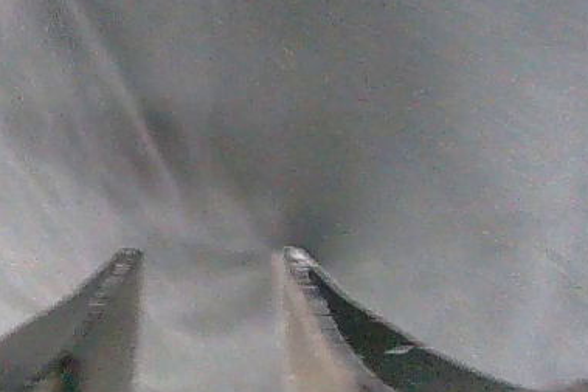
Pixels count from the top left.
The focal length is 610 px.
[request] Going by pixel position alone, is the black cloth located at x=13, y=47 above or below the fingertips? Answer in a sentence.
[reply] The black cloth located at x=13, y=47 appears above the fingertips in the shot.
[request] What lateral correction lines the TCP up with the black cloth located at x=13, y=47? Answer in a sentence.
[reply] That's 4.6 cm to the left.
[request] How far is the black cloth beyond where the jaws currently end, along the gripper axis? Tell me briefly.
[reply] About 3.3 cm.
